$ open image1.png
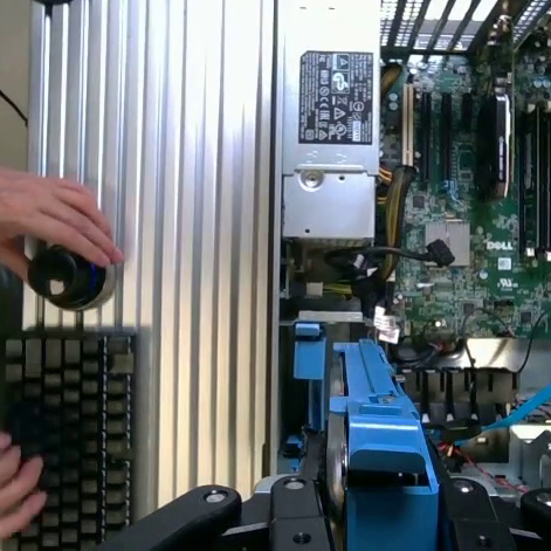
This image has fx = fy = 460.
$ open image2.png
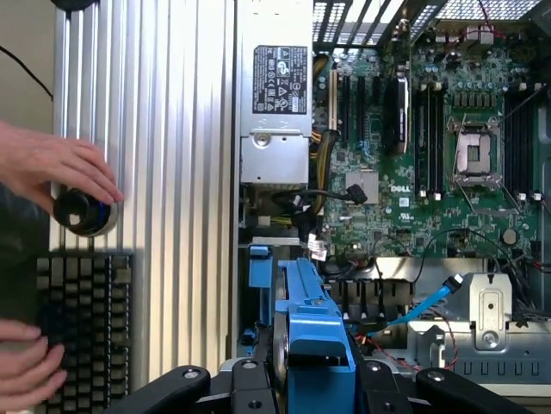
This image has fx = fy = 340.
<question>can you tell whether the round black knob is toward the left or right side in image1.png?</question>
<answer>left</answer>
